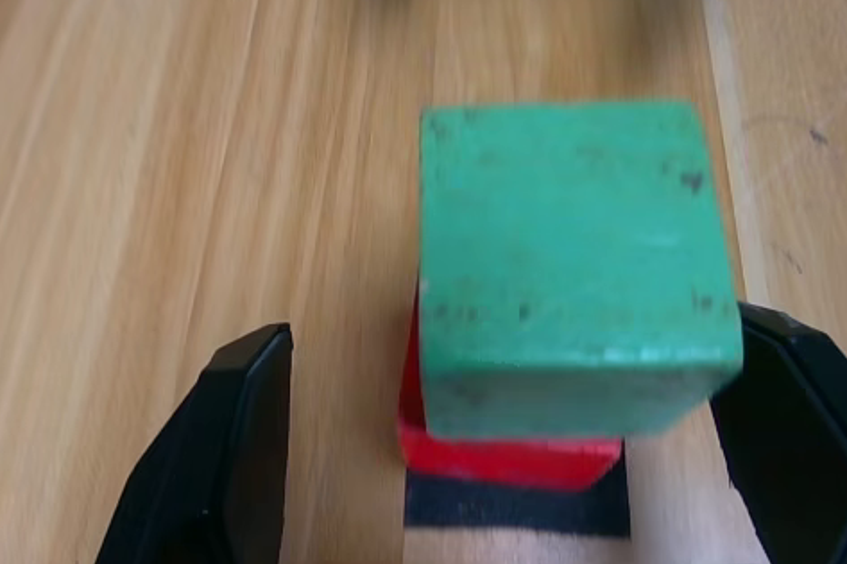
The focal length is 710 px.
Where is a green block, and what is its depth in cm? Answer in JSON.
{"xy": [570, 258], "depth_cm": 9.2}
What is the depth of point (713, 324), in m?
0.088
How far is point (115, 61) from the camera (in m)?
0.214
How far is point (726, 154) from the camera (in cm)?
19.2
